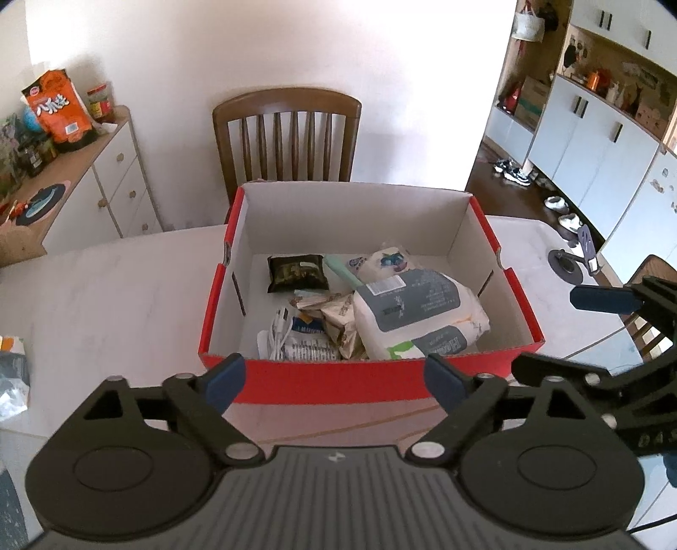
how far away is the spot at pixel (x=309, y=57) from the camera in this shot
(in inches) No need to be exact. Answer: 30 in.
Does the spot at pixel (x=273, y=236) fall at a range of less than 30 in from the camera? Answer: Yes.
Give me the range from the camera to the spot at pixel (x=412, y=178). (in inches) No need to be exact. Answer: 48 in.
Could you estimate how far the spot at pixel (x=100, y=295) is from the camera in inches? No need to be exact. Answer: 14 in.
